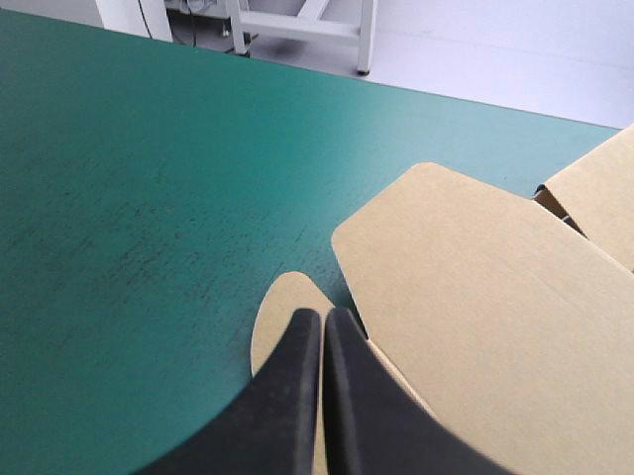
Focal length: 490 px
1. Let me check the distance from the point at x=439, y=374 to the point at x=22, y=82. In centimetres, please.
About 67.9 cm apart.
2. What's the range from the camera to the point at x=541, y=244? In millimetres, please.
Looks like 392 mm.
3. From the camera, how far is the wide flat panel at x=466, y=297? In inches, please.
That's 15.2 in.
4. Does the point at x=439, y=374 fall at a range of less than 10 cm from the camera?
no
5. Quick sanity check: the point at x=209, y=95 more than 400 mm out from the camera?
yes
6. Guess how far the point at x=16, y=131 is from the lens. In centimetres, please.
Its depth is about 62.5 cm.
